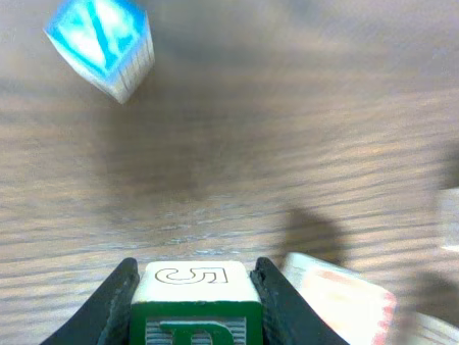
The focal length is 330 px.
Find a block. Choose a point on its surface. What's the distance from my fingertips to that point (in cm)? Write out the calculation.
Where the fingertips would meet: at (186, 278), depth ≈ 9.5 cm
Block: at (195, 302), depth ≈ 7.2 cm
Forward = object depth - fingertip depth = 7.2 - 9.5 = -2.3 cm
Right of the fingertips ≈ 0.2 cm
Down from the fingertips ≈ -0.3 cm
Distance = sqrt(forward^2 + right^2 + down^2) = sqrt((-2.3)^2 + 0.2^2 + (-0.3)^2) = 2.3 cm
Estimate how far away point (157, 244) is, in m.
0.159
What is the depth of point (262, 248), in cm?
16.1
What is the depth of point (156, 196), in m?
0.161
